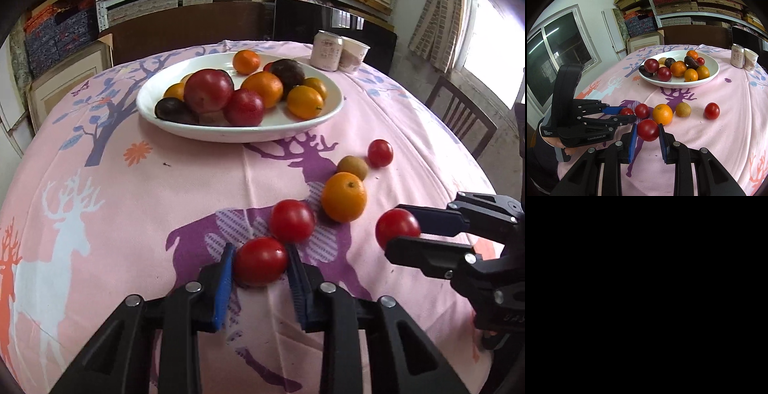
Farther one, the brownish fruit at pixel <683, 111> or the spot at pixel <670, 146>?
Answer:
The brownish fruit at pixel <683, 111>.
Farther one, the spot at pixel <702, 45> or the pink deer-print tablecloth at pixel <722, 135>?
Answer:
The spot at pixel <702, 45>.
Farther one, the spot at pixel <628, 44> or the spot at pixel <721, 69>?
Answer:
The spot at pixel <628, 44>.
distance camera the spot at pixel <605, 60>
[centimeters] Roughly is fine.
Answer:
118 cm.
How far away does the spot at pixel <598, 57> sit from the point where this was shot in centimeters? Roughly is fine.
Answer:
110 cm.
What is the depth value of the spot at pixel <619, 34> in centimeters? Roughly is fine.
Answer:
115 cm.
